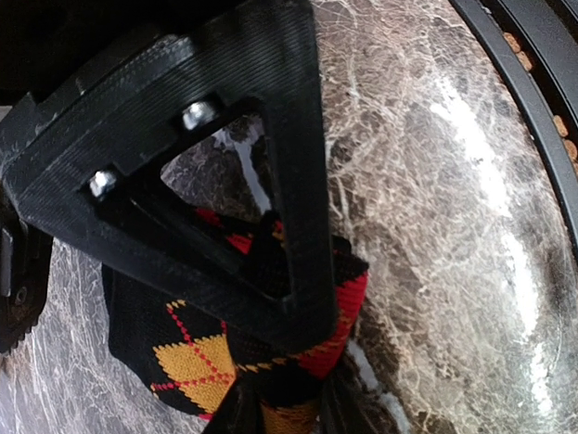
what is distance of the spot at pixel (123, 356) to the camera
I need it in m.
Roughly 0.125 meters

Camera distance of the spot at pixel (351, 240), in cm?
Roughly 10.3 centimeters

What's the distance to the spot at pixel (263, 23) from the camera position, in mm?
Roughly 43 millimeters

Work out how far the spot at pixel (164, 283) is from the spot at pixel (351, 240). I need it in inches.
Roughly 2.4 inches

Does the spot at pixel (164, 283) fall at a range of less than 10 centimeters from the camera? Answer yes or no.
Yes

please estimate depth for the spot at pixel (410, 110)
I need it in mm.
Roughly 98 millimeters

